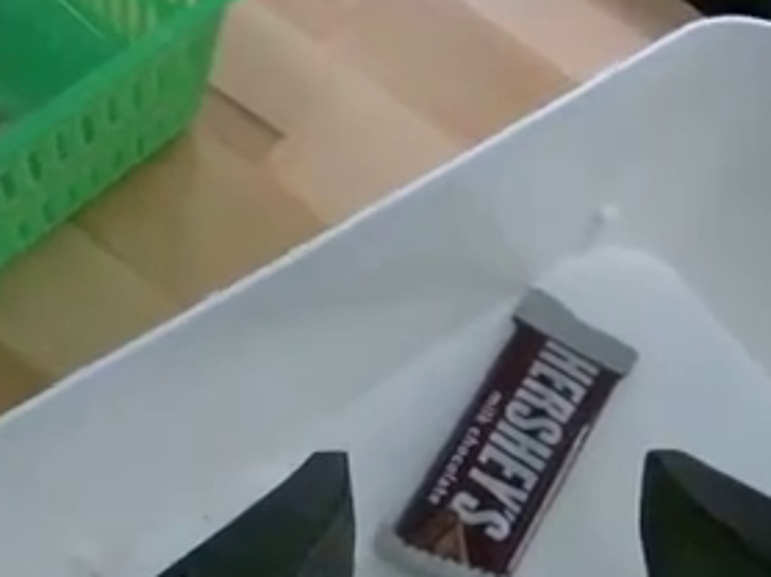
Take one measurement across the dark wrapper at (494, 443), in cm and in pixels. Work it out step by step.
Real span: about 2.7 cm
Opposite edges: (459, 422), (559, 482)
Apparent span = sqrt((559 - 459)^2 + (482 - 422)^2) = 117 px
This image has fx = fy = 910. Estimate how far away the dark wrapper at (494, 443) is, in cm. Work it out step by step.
Depth = focal length * real span / apparent span = 910 * 2.7 / 117 = 21.0 cm
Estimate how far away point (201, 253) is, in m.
0.232
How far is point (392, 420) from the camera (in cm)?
21.7
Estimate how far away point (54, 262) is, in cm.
22.5
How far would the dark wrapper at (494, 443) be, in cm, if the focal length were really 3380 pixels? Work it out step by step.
Depth = focal length * real span / apparent span = 3380 * 2.7 / 117 = 78.0 cm
